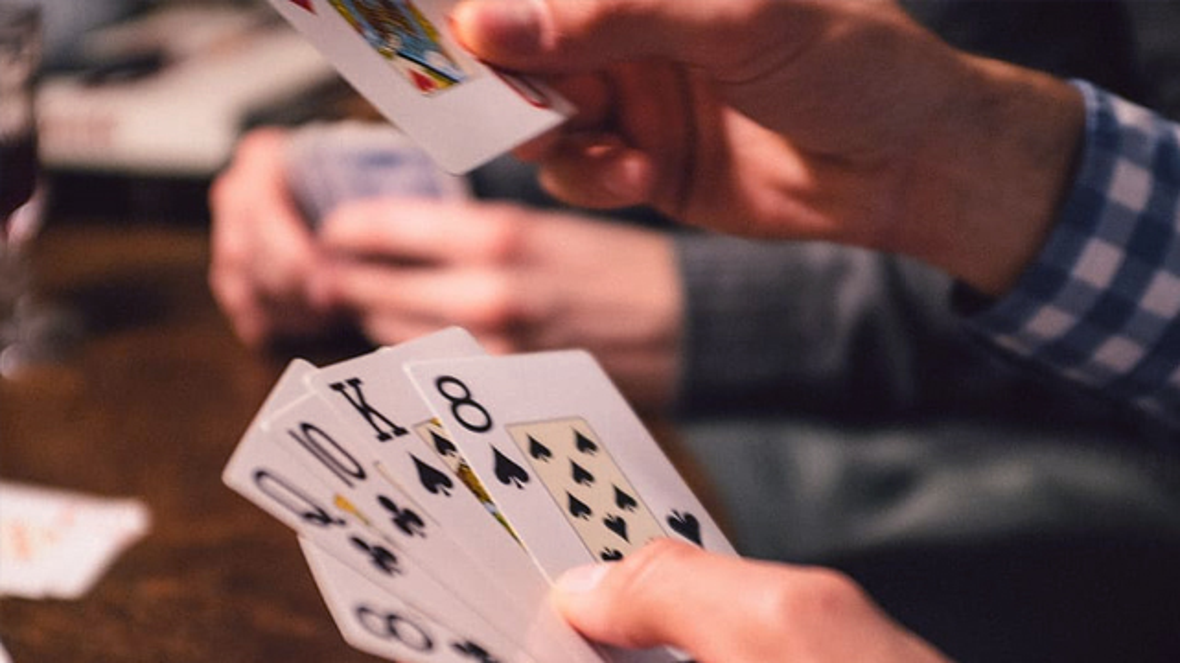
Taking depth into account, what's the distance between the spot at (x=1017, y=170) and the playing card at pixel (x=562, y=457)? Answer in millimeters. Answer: The estimated distance from the playing card at pixel (x=562, y=457) to the spot at (x=1017, y=170) is 189 millimeters.
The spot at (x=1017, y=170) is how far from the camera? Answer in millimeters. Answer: Seen from the camera, the spot at (x=1017, y=170) lies at a depth of 556 millimeters.
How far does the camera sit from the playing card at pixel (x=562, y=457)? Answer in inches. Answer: The playing card at pixel (x=562, y=457) lies at roughly 17.7 inches from the camera.
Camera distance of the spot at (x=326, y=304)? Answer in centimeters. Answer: From the lens, the spot at (x=326, y=304) is about 66.1 centimeters away.
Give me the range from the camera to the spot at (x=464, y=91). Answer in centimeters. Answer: From the viewpoint of this photo, the spot at (x=464, y=91) is 49.7 centimeters away.
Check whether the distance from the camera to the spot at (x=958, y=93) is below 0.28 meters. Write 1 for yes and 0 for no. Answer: 0
